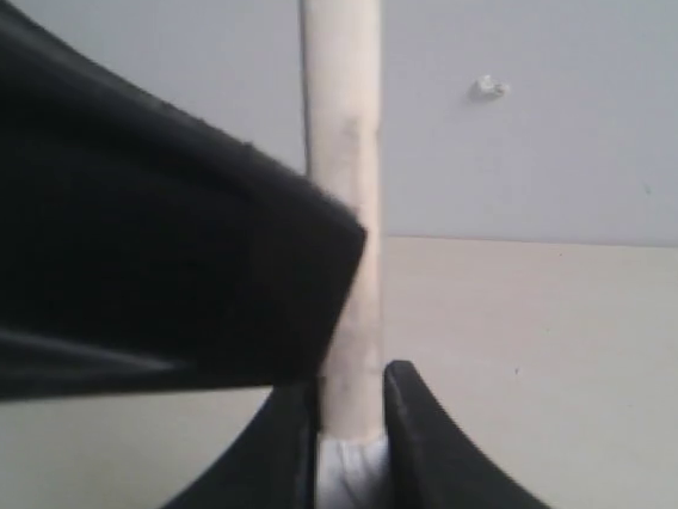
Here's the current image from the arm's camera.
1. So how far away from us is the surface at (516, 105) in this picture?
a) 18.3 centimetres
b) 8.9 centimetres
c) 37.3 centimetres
c
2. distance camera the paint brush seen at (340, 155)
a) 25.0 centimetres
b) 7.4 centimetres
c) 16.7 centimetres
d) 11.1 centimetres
b
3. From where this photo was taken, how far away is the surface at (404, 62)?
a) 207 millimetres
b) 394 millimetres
b
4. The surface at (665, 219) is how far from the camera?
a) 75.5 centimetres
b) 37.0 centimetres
b
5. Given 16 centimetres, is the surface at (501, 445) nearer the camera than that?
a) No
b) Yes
a
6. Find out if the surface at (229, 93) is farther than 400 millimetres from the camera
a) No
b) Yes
b
